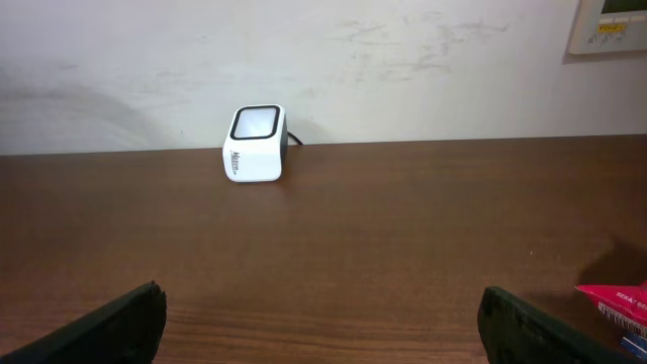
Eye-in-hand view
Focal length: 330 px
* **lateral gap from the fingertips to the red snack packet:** 20.6 cm right
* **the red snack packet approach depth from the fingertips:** 10.0 cm
